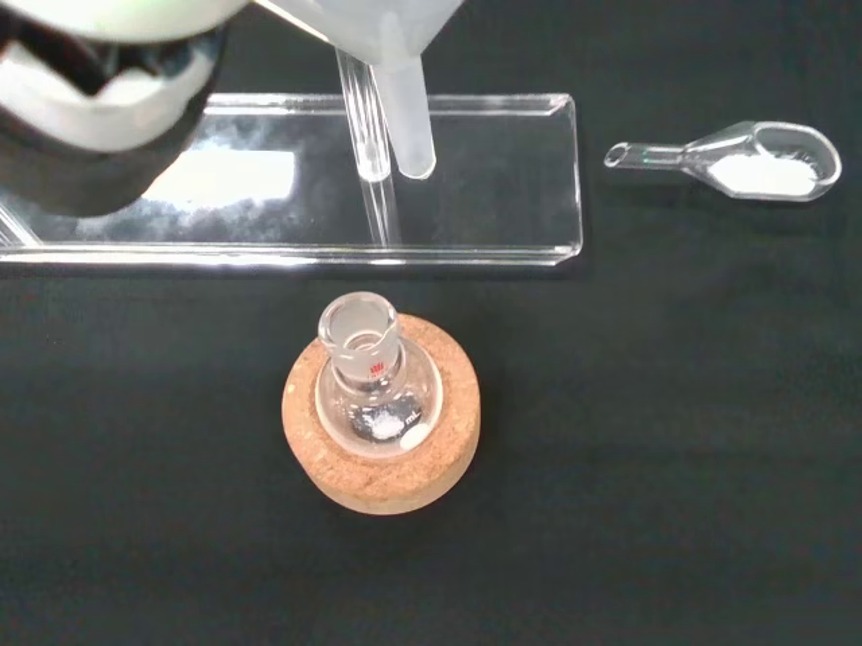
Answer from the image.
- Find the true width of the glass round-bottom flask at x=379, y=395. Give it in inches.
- 1.8 in
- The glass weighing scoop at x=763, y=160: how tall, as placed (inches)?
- 0.8 in
